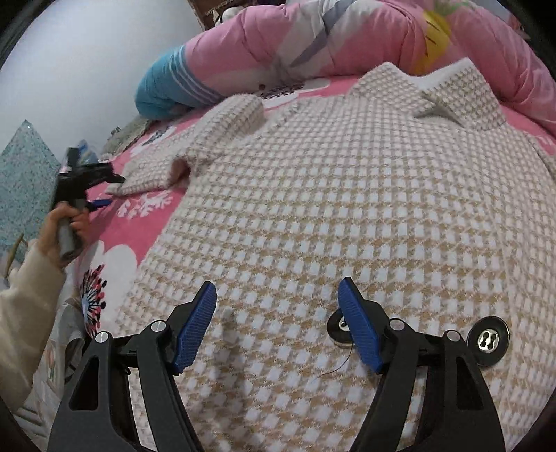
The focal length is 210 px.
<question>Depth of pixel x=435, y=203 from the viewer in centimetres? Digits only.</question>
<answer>10.9</answer>
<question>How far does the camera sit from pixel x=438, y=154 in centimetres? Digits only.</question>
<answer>13.7</answer>
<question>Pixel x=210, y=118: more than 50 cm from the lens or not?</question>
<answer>nope</answer>
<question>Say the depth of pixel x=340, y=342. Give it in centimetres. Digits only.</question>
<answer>9.7</answer>
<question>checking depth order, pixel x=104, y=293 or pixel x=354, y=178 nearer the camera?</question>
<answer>pixel x=354, y=178</answer>
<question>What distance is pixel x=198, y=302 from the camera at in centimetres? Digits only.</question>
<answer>9.0</answer>
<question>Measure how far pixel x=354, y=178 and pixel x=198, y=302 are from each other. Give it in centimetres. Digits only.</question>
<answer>13.4</answer>
